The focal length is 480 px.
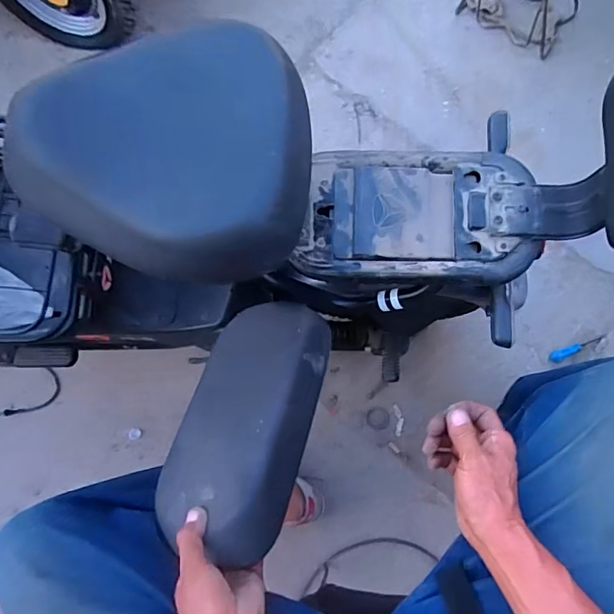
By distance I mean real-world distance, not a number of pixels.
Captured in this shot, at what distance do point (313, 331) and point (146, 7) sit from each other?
3.906 feet

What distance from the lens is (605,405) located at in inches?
18.24

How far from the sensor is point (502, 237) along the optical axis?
54.8 centimetres

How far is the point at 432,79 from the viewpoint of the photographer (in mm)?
1221

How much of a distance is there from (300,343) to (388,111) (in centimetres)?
88.6

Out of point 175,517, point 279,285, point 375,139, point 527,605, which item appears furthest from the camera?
point 375,139

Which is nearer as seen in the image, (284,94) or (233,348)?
(284,94)

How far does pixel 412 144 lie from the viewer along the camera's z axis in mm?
1203

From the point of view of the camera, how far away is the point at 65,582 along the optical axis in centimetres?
47.5

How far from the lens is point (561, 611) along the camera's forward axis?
13.27 inches

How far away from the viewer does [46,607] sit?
47.2cm

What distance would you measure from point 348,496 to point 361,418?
162 millimetres

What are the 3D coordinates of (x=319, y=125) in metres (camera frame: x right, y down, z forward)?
(0.046, -0.432, 1.240)

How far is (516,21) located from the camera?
1233 mm

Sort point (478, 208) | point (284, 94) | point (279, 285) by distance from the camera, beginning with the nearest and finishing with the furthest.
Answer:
point (284, 94) → point (478, 208) → point (279, 285)

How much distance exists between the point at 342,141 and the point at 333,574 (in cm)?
97.7

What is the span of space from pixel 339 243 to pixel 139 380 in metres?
0.66

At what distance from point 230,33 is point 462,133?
0.86 m

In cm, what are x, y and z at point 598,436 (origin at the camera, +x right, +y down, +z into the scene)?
(30.6, 13.5, 45.1)

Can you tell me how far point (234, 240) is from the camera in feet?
1.47

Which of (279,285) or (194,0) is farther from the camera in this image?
(194,0)

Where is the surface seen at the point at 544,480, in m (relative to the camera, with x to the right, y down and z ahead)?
(0.249, 0.182, 0.454)

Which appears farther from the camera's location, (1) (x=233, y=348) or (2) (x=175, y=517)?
(1) (x=233, y=348)
